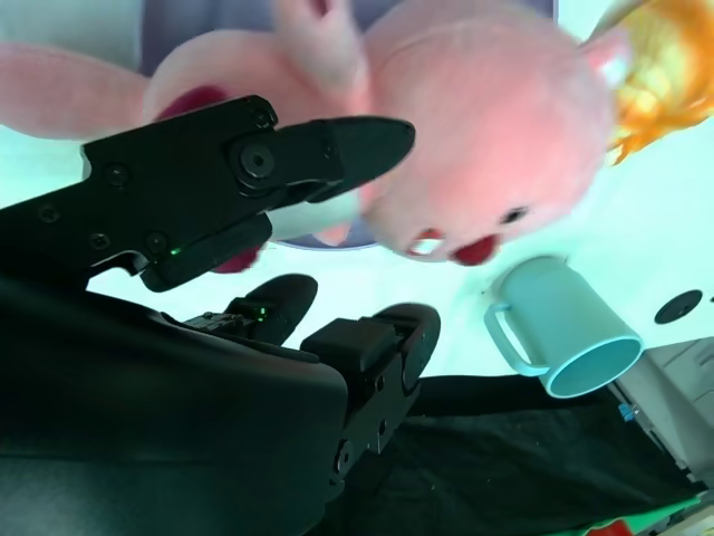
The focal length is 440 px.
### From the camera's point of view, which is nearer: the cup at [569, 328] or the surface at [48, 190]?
Closer: the surface at [48, 190]

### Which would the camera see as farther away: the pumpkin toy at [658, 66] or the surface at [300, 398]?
The pumpkin toy at [658, 66], it's more distant.

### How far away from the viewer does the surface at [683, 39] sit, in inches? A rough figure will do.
It's about 9 in away.

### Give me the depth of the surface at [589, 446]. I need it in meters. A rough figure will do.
Maybe 0.80 m.

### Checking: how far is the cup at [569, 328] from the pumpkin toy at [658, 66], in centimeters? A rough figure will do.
Approximately 17 cm.

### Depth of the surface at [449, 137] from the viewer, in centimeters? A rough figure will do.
Roughly 13 cm from the viewpoint.

